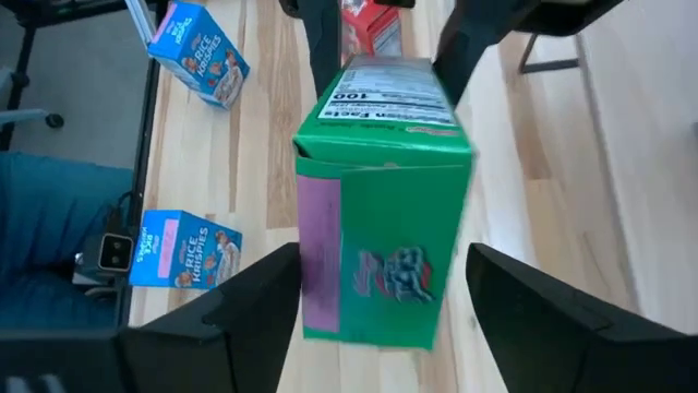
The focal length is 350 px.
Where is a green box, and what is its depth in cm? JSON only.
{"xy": [384, 149], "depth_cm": 8.0}
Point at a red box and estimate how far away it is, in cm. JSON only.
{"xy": [372, 36], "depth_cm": 36.2}
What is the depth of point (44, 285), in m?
0.704
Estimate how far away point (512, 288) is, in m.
0.081
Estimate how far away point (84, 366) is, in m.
0.035
